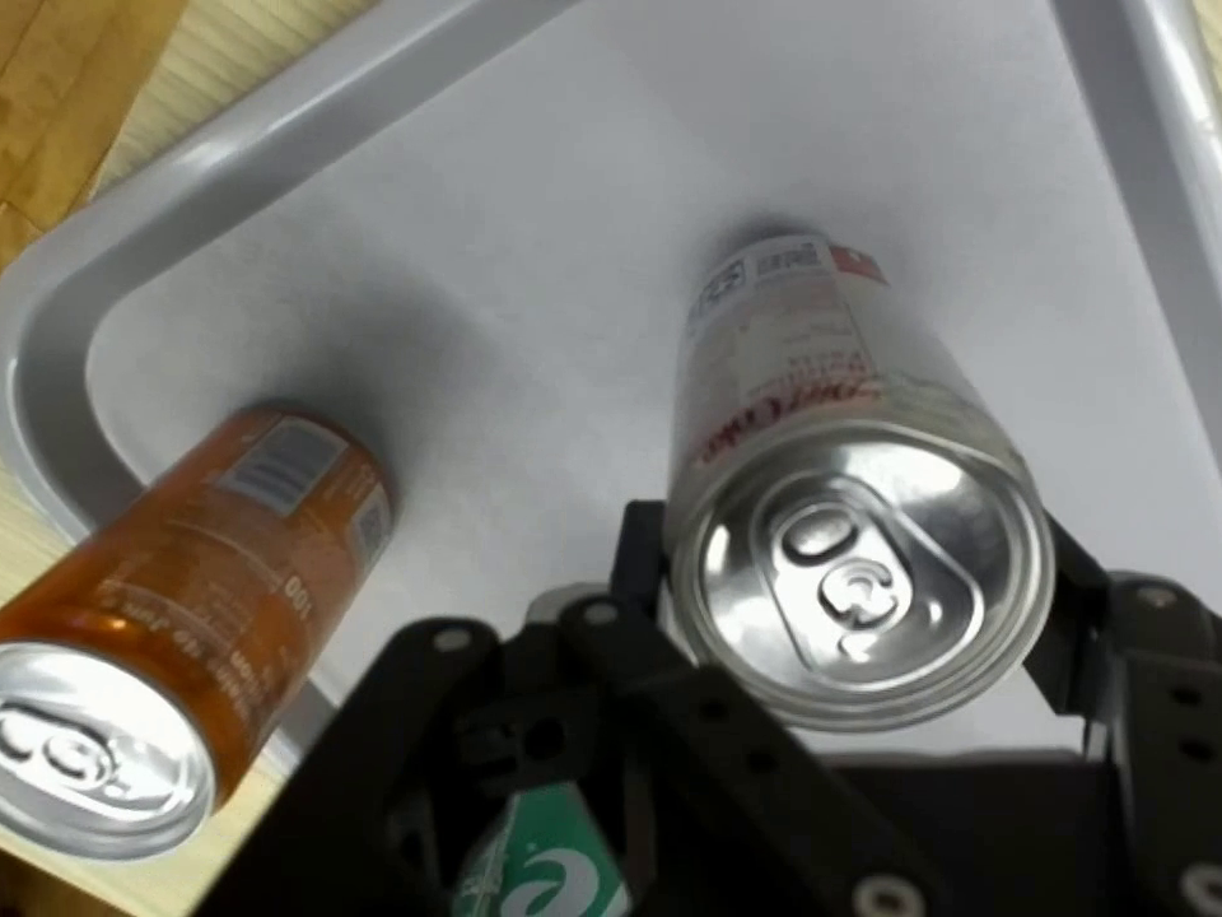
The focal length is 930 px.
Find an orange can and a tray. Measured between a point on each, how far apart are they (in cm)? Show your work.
Orange can: pixel (204, 586), depth ≈ 18.5 cm
Tray: pixel (547, 279), depth ≈ 23.5 cm
Gap in the image plane ≈ 9.4 cm
Depth gap = 23.5 - 18.5 = 5.0 cm
Distance = sqrt(gap in the image plane^2 + depth gap^2) = sqrt(9.4^2 + 5.0^2) = 10.6 cm
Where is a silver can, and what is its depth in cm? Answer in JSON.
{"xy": [850, 508], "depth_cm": 13.5}
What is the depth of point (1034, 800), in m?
0.088
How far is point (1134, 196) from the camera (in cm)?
21.5
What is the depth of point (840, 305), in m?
0.168
